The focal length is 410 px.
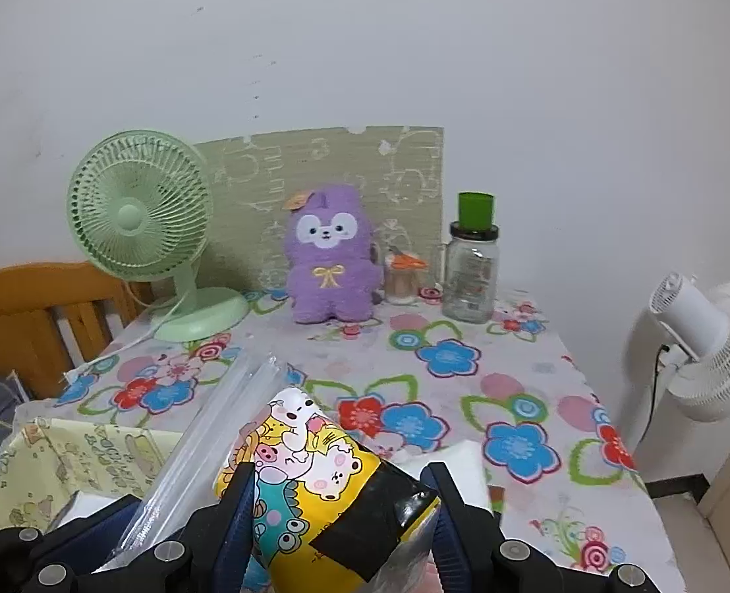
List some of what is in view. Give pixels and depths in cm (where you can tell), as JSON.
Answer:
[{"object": "white floor fan", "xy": [714, 348]}, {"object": "floral tablecloth", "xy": [477, 381], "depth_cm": 46.5}, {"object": "white block", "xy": [460, 466]}, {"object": "straw sleeve", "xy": [207, 447], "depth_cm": 13.5}, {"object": "yellow cartoon-print tissue pack", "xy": [329, 506], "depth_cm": 9.4}]

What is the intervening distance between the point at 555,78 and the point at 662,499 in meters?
1.330

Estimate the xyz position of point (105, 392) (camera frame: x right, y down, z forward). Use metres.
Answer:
(-0.354, 0.117, 0.461)

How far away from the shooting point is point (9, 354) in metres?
0.775

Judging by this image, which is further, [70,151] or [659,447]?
[659,447]

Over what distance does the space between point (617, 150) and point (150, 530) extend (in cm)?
82.9

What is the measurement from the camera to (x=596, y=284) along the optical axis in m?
0.722

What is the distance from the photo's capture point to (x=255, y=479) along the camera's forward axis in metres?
0.106

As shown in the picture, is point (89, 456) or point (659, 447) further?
point (659, 447)

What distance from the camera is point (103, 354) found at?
0.557 metres

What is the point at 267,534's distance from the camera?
0.297ft

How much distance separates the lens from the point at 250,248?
723mm

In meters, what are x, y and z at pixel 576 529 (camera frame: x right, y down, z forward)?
(0.183, 0.184, 0.264)

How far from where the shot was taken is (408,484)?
9.5 cm

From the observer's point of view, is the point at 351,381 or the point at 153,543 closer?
the point at 153,543

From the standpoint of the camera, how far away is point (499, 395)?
44.0 centimetres

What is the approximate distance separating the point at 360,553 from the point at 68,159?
34.84 inches

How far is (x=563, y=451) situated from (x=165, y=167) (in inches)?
22.04
